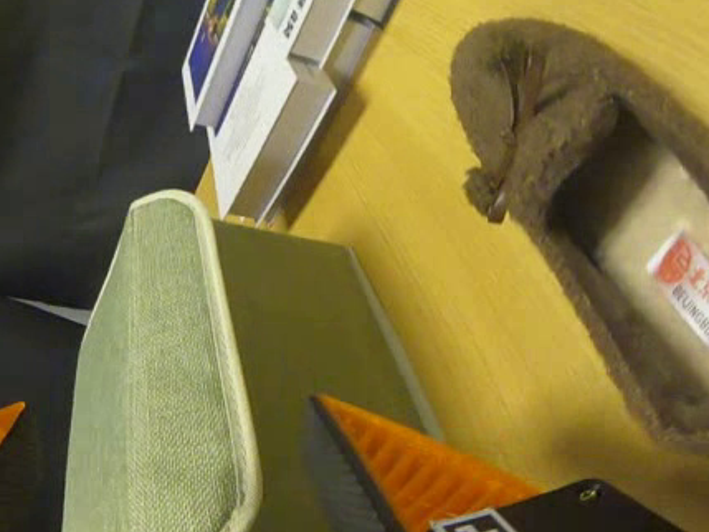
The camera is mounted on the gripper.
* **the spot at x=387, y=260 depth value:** 39.2 cm.
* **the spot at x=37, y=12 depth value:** 61.8 cm.
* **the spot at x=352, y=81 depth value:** 44.3 cm.
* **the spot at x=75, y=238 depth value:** 96.0 cm.
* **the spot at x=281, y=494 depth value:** 22.0 cm.
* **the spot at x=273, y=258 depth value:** 34.8 cm.
